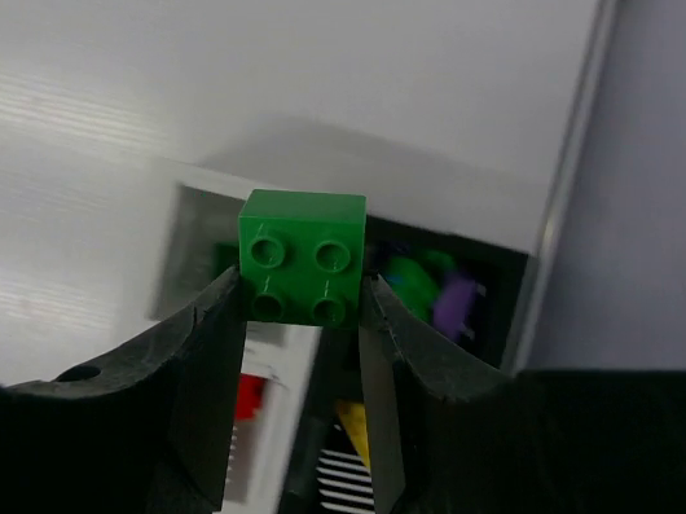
Q1. Check whether the tiny green lego at (302,237) measures more than 5 cm from side to side. Answer yes or no.
A1. no

Q2. What is the depth value of the tiny green lego at (302,237)?
A2. about 13 cm

